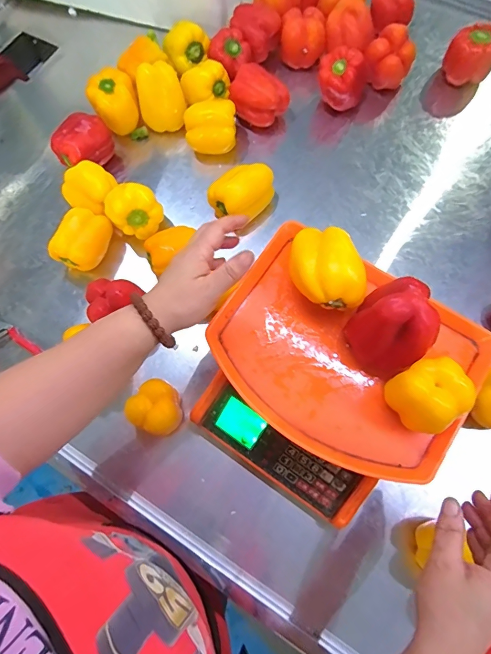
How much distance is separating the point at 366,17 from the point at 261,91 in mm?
242

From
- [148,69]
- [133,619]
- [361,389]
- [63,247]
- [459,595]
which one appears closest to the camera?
[133,619]

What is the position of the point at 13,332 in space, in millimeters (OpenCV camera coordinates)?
(-359, 8, 588)

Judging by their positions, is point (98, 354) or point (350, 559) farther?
point (350, 559)

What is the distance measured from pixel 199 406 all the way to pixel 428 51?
30.65 inches

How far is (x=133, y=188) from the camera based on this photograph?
554 millimetres

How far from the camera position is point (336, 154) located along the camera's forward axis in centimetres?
66.7

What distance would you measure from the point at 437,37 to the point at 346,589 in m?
1.008

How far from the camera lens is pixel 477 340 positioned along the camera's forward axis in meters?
0.433

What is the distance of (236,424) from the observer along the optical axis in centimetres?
48.3

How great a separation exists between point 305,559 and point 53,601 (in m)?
0.553

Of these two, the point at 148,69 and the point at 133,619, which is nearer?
the point at 133,619

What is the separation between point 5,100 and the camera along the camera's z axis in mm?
759

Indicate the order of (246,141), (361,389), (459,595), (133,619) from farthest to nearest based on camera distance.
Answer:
(246,141)
(361,389)
(459,595)
(133,619)

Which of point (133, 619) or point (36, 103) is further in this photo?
point (36, 103)

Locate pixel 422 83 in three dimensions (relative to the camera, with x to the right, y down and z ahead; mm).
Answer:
(325, -445, 696)

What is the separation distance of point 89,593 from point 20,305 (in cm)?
50.2

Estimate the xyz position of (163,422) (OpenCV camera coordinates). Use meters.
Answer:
(-0.107, 0.124, 0.494)

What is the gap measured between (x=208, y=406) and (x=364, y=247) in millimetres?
353

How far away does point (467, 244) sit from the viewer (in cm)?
61.2

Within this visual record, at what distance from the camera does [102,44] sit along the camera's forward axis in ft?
2.523

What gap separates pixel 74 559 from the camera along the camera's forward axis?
0.779ft

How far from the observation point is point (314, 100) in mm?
721
